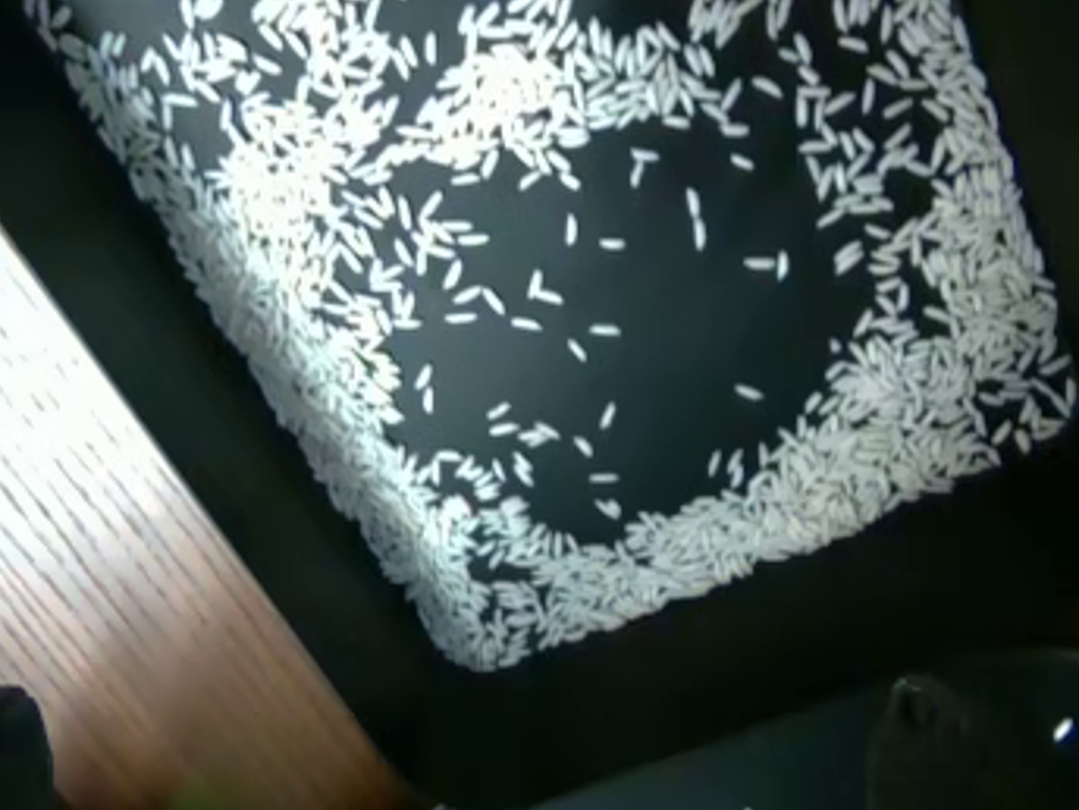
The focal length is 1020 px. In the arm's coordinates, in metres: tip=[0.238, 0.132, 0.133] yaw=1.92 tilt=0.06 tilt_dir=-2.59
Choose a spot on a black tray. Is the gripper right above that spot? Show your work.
Black tray: at (1071, 525)
Going straight down, the gripper lands at: (471, 286)
Gap right in the picture: about 0.132 m
Gap up in the picture: about -0.048 m
Picture right, in the arm's axes = (cos(yaw), sin(yaw)) = (cos(1.92), sin(1.92)) = (-0.342, 0.940)
Picture up, in the arm's axes = (-sin(yaw), cos(yaw)) = (-0.940, -0.342)
Move = gap right * picture right + gap up * picture up = 0.132 * (-0.342, 0.940) + (-0.048) * (-0.940, -0.342) = (0.000, 0.140) m
Target = tip + move = (0.238, 0.132) + (0.000, 0.140) = (0.238, 0.272) m
Distance to move = sqrt(0.000^2 + 0.140^2) = 0.140 m
Lined up (within 0.02 m)? 0.140 >= 0.02, so no
